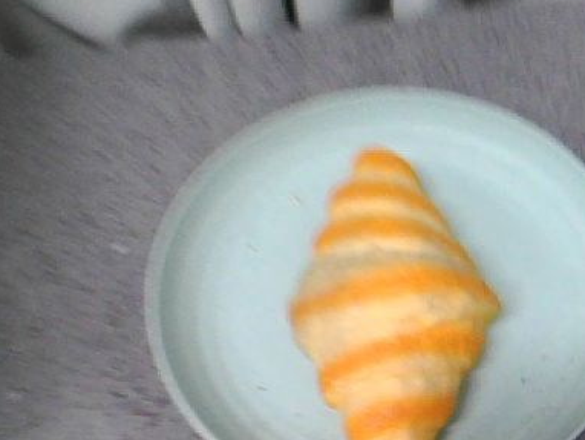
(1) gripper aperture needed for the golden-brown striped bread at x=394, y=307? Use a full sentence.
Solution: Measured across, the golden-brown striped bread at x=394, y=307 comes to 7.8 centimeters.
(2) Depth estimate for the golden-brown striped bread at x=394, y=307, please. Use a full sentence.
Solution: The distance between the lens and the golden-brown striped bread at x=394, y=307 is 28.9 centimeters.
